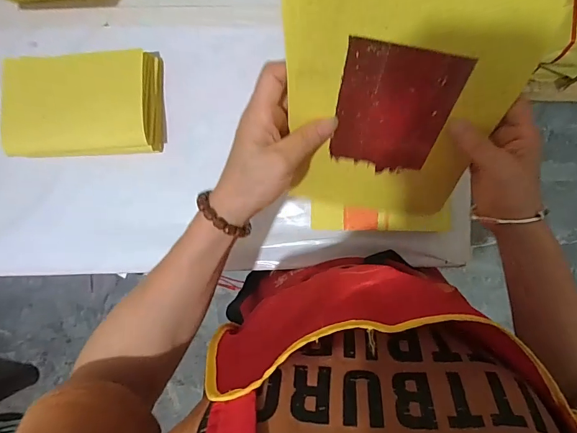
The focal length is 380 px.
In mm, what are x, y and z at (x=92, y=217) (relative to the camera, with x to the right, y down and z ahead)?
(-247, 1, 528)

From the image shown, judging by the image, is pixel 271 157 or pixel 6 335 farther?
pixel 6 335

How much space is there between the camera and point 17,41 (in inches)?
20.47

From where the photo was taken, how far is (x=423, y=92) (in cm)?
26.0

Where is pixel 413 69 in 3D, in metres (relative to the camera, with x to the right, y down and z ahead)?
(0.086, -0.100, 0.247)

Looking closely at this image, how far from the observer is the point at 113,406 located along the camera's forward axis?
262mm

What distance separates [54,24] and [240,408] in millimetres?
525

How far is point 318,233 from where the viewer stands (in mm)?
465

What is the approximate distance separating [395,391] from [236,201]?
6.86 inches

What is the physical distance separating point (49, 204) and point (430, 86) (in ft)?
1.571

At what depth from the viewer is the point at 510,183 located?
0.866 ft

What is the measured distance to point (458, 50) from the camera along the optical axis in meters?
0.230

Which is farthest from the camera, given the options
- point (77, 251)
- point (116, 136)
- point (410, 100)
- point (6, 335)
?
point (6, 335)

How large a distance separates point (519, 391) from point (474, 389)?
27mm

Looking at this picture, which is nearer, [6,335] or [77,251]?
[77,251]

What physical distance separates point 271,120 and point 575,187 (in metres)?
1.457

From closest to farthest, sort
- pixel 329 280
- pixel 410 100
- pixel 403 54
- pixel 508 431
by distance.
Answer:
1. pixel 508 431
2. pixel 403 54
3. pixel 410 100
4. pixel 329 280

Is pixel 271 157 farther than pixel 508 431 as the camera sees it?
Yes

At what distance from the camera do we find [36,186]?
51.3 cm

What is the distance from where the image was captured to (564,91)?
117.0cm

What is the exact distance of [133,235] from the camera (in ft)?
1.788

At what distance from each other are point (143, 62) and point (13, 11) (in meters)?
0.190

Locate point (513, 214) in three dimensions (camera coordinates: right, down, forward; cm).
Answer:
(17.9, -0.2, 27.6)
